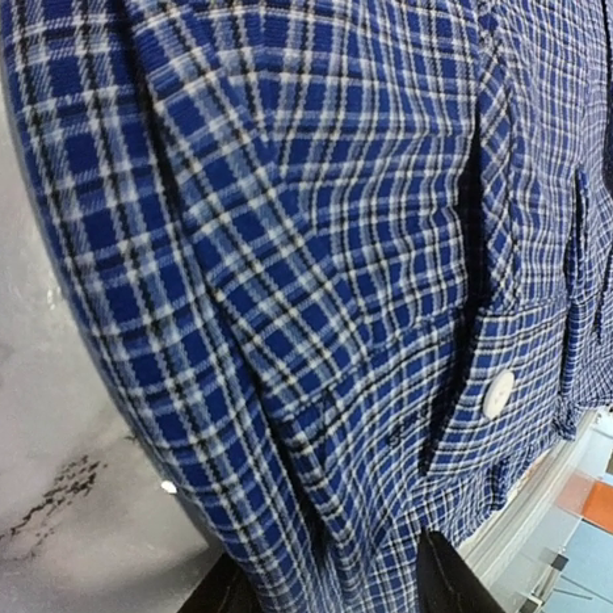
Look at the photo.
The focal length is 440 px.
How far off is the plaid cloth @ (324, 215) from whoever took this picture? Answer: The plaid cloth @ (324, 215) is at a depth of 0.076 metres.
Gripper needs to face the plaid cloth @ (324, 215). What's the shift across and up/down? Answer: The end effector points straight at the plaid cloth @ (324, 215) after shifting 0.003 metres left and 0.073 metres up.
